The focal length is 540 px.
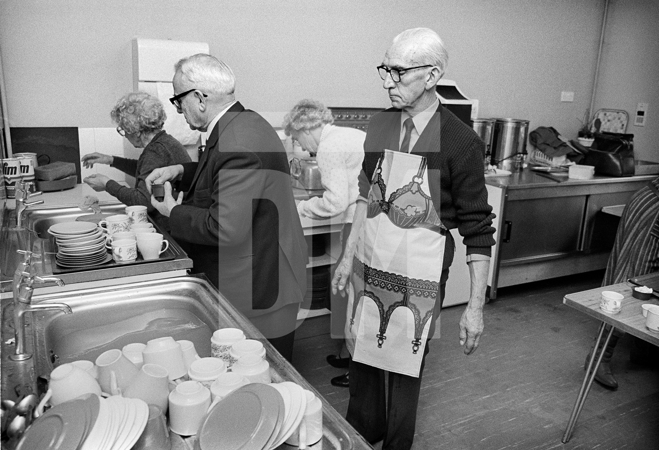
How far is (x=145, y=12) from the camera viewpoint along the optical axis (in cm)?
303

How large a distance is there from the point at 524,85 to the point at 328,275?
264 cm

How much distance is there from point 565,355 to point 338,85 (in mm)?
2228

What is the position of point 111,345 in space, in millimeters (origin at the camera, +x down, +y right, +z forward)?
(295, -533, 1318)

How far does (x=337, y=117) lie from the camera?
12.1 ft

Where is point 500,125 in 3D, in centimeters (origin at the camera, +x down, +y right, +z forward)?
(-78, 133, 418)

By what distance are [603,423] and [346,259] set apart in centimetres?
144

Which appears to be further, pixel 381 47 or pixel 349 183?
pixel 381 47

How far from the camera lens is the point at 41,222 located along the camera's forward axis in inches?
90.4

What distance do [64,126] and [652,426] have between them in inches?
129

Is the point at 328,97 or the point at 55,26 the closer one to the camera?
the point at 55,26

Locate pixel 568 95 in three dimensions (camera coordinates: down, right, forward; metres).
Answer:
(-1.17, 2.16, 4.88)

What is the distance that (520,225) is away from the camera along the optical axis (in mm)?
3711

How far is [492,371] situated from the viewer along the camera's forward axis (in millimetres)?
2828

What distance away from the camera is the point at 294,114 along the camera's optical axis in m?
2.64

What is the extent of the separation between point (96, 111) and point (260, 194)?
71.4 inches

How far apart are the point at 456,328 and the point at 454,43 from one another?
86.4 inches

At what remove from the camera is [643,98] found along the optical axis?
15.9 ft

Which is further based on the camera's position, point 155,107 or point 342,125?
point 342,125

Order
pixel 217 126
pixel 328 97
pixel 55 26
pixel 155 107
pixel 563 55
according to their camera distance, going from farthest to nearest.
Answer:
1. pixel 563 55
2. pixel 328 97
3. pixel 55 26
4. pixel 155 107
5. pixel 217 126

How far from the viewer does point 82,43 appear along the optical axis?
9.56 ft

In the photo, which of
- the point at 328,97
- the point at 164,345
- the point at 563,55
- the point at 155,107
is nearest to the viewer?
the point at 164,345

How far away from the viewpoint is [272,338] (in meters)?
1.90
